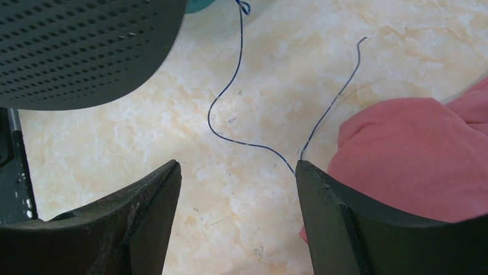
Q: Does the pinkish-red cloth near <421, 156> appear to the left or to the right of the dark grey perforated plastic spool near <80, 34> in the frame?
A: Right
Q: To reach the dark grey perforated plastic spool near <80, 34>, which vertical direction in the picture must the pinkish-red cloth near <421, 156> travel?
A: Up
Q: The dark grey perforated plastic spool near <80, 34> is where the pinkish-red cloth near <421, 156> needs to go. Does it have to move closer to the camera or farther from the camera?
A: Closer
